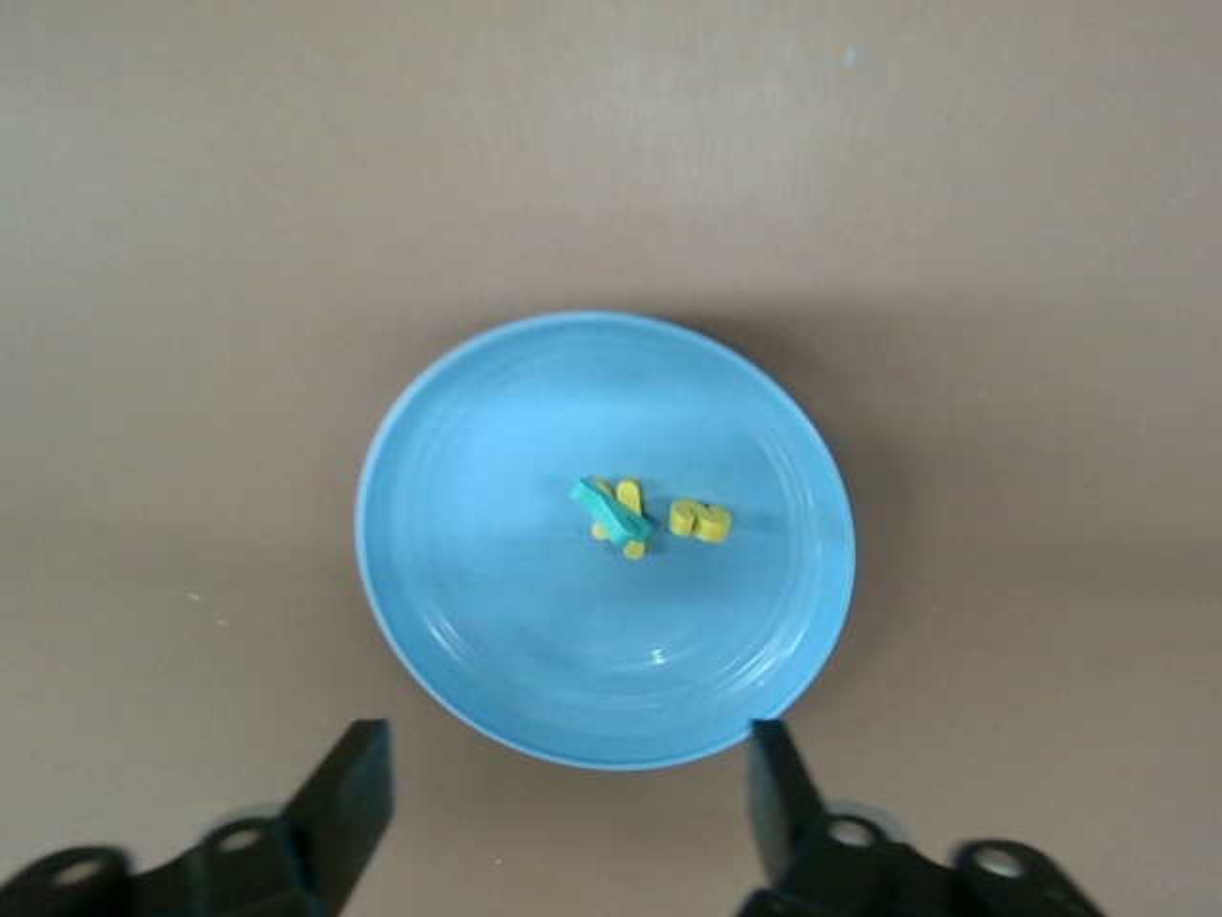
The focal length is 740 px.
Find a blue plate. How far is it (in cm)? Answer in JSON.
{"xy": [592, 658], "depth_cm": 32.5}
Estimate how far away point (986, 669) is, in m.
0.316
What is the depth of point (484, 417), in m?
0.292
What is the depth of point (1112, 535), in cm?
29.1
